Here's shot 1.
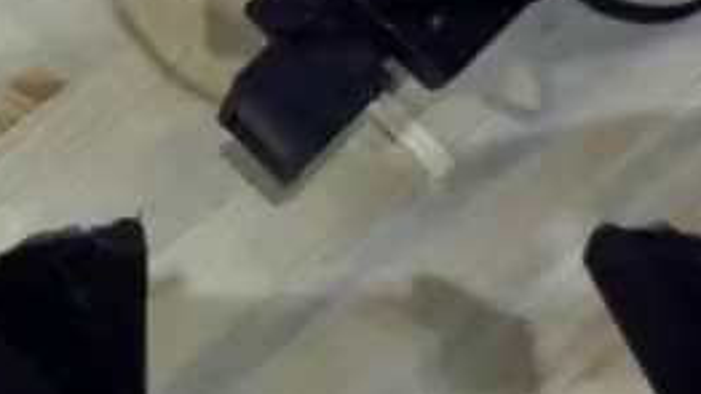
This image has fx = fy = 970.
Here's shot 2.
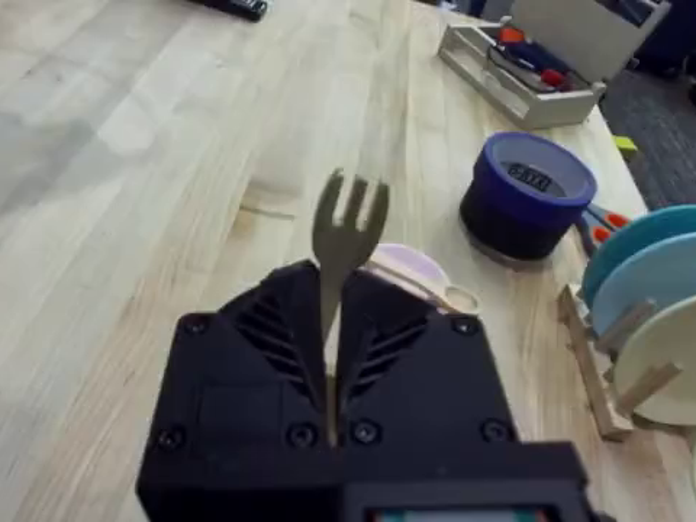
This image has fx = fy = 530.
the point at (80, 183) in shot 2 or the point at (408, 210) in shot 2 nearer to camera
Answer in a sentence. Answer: Between the point at (80, 183) in shot 2 and the point at (408, 210) in shot 2, the one closer to the camera is the point at (80, 183) in shot 2.
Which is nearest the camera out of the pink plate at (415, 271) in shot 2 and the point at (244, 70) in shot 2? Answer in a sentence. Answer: In the comparison between the pink plate at (415, 271) in shot 2 and the point at (244, 70) in shot 2, the closer to the camera is the pink plate at (415, 271) in shot 2.
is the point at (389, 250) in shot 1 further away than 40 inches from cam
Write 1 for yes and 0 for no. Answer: 0
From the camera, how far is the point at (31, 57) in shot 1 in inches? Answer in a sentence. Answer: The camera is separated from the point at (31, 57) in shot 1 by 17.6 inches.
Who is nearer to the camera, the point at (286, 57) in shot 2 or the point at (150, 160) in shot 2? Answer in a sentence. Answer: Looking at the point at (286, 57) in shot 2 and the point at (150, 160) in shot 2, what sits nearer the lens is the point at (150, 160) in shot 2.
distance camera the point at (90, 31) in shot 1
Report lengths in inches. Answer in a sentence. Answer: From where the picture was taken, the point at (90, 31) in shot 1 is about 17.9 inches away.
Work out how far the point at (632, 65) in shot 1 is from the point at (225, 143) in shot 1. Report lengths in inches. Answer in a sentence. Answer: A straight line from the point at (632, 65) in shot 1 to the point at (225, 143) in shot 1 would be 7.6 inches long.
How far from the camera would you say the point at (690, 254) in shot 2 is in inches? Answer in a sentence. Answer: The range from the camera to the point at (690, 254) in shot 2 is 13.6 inches.
